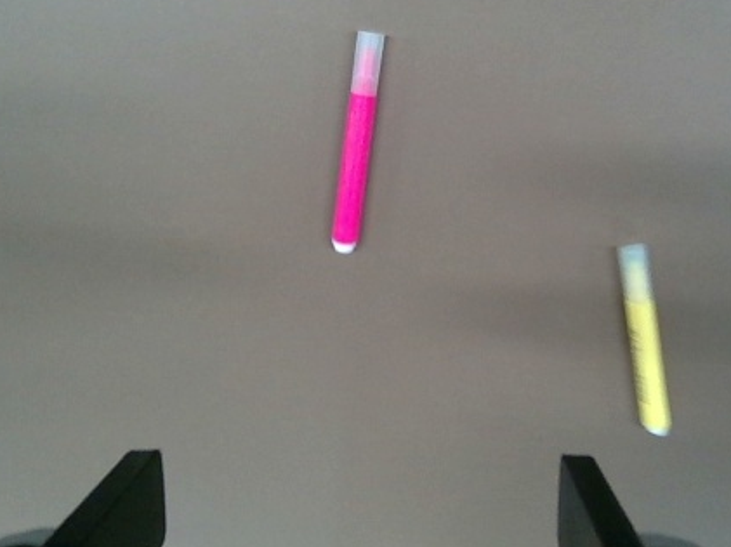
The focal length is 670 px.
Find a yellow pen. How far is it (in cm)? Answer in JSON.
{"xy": [645, 339], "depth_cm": 43.2}
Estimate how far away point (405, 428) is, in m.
0.46
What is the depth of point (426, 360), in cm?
44.5
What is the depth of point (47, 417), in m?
0.47
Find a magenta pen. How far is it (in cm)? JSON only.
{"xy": [356, 141], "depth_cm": 39.9}
